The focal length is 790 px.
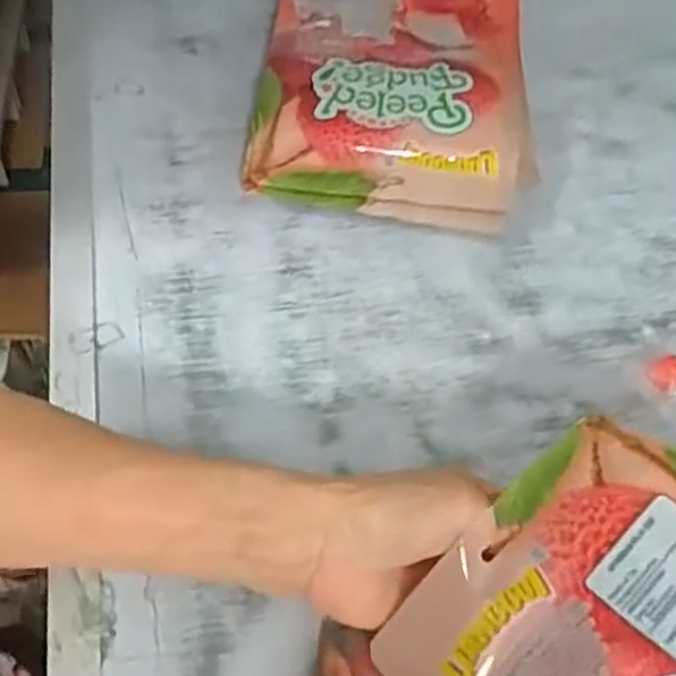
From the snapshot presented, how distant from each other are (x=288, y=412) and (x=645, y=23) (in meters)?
0.39

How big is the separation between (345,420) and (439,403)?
0.05 metres

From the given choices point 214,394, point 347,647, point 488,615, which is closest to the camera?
point 488,615

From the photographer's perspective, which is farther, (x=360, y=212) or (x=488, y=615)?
(x=360, y=212)

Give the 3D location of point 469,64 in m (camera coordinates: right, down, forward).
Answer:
(0.082, -0.174, 0.520)

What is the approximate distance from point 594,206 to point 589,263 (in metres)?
0.04

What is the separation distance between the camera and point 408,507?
0.33 m

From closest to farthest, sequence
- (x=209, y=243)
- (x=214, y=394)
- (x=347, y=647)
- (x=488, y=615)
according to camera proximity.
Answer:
(x=488, y=615) < (x=347, y=647) < (x=214, y=394) < (x=209, y=243)

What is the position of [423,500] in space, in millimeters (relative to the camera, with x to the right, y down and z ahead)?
(35, 68, 334)

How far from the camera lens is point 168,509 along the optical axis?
12.91 inches

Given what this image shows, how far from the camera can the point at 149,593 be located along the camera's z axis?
0.37 m

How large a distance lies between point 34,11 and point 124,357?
642 mm

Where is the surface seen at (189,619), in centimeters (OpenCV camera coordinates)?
(-7.1, 13.4, 36.9)

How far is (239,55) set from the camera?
53.6cm

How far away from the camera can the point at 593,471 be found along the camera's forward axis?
1.138ft

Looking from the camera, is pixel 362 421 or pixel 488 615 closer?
pixel 488 615

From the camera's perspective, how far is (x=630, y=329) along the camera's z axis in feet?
1.54

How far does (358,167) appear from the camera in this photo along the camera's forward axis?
0.48m

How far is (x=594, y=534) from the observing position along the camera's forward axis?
1.083 feet

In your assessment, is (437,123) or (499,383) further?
(437,123)

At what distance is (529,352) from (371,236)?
4.44 inches

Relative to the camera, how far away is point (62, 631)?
1.174 ft

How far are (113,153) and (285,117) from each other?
11.3 cm
